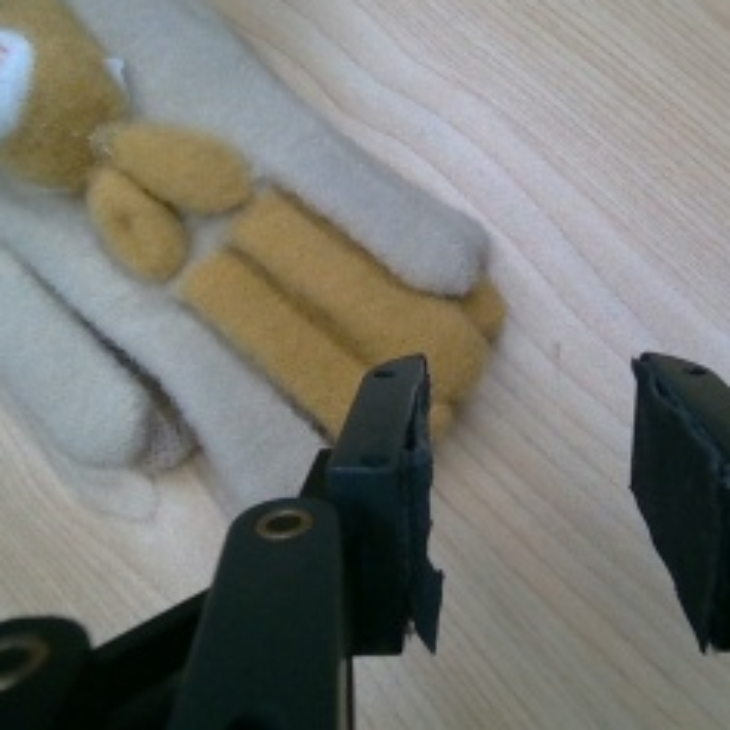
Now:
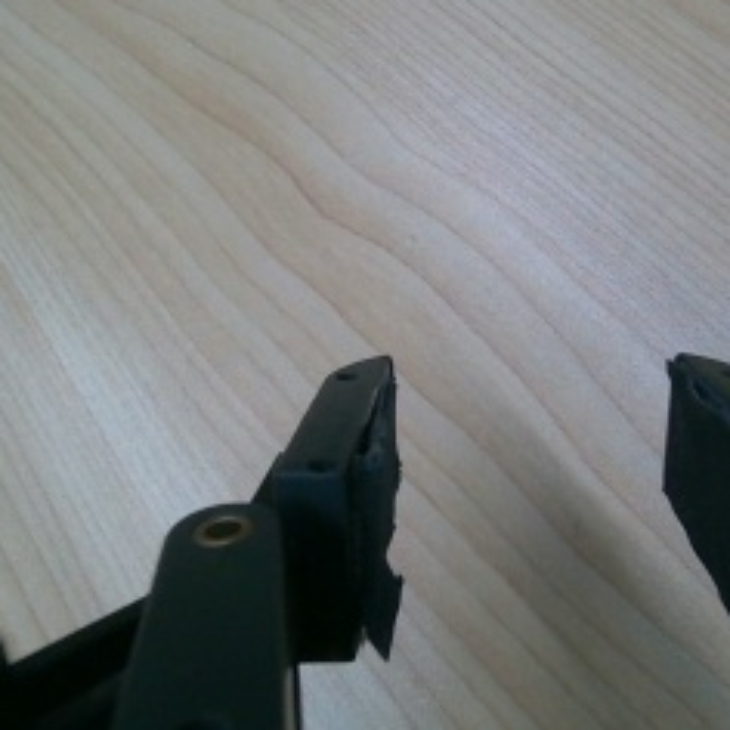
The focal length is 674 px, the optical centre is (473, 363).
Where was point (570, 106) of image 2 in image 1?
[547, 28]
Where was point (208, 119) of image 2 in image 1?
[238, 28]
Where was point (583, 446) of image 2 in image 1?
[563, 293]
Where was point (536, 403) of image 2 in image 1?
[526, 261]
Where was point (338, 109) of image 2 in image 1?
[352, 24]
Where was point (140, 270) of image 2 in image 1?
hidden
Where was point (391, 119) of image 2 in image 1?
[398, 33]
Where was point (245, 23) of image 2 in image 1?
out of view
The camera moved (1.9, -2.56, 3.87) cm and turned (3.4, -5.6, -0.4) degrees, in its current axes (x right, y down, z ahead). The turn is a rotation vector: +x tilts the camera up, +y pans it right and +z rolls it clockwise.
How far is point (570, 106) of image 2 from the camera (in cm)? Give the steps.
Match in image 1: (547, 28)
Lens distortion: small
With the camera's turn undone = (547, 28) rotated by (-3.4, 5.6, 0.4) degrees = (614, 73)
Shift in x = 614 - 570 = 44 px
Pixels from centre = 614 - 473 = 141 px
Depth = (focal length · move right - pixels from centre · move ahead) / shift = (674 · 1.9 - 141 · 3.87) / 44 = (1280.6 - 545.67) / 44 = 734.93 / 44 = 16.7 cm
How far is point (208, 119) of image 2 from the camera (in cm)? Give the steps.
Match in image 1: (238, 28)
Lens distortion: small
With the camera's turn undone = (238, 28) rotated by (-3.4, 5.6, 0.4) degrees = (317, 84)
Shift in x = 317 - 208 = 109 px
Pixels from centre = 317 - 473 = -156 px
Depth = (focal length · move right - pixels from centre · move ahead) / shift = (674 · 1.9 - (-156) · 3.87) / 109 = (1280.6 - (-603.72)) / 109 = 1884.32 / 109 = 17.3 cm
